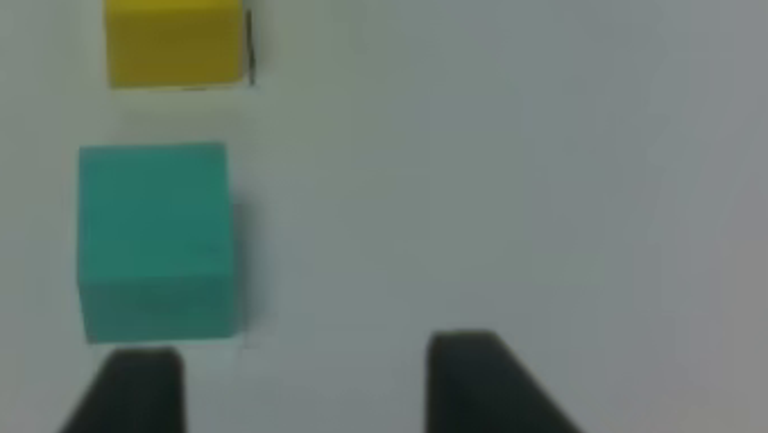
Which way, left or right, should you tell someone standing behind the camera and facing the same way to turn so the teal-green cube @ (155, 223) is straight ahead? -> Left
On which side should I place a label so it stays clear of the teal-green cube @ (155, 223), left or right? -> Right
